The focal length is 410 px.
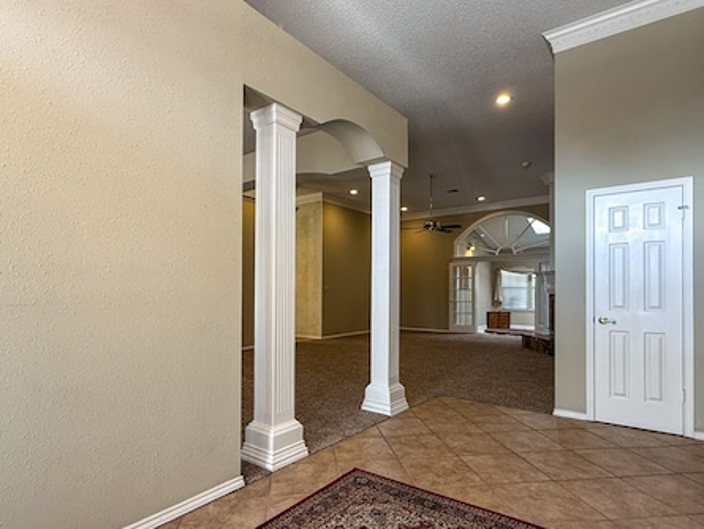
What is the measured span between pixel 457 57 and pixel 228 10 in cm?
234

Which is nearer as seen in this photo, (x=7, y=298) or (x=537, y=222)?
(x=7, y=298)

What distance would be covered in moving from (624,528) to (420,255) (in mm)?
10009

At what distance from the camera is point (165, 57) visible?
1.99 metres

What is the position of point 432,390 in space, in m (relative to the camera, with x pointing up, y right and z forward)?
(-1.45, 0.91, 4.57)

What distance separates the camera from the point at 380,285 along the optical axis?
3801 mm

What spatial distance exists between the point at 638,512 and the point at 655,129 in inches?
110

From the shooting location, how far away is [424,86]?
14.3 ft

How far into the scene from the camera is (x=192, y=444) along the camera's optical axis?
6.51 feet

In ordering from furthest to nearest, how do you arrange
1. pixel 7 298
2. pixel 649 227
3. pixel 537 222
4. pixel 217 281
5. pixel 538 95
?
pixel 537 222
pixel 538 95
pixel 649 227
pixel 217 281
pixel 7 298

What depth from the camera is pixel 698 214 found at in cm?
310

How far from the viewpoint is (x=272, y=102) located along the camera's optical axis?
2.65 m

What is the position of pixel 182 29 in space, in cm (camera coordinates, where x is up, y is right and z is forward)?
(115, -84, 208)

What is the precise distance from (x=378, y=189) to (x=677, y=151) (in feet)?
7.64

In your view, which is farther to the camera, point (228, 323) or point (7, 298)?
point (228, 323)

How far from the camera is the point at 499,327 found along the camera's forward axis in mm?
12273

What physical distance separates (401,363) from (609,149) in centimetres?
402

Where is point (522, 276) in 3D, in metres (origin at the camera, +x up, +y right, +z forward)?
(-0.48, 6.01, 14.55)

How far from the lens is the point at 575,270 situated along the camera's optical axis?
11.7 ft

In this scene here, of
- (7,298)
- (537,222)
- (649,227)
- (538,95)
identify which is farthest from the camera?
(537,222)

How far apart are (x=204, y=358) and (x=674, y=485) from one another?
2.71 meters

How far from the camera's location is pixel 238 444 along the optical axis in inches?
87.4

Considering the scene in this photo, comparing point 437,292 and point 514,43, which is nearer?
point 514,43
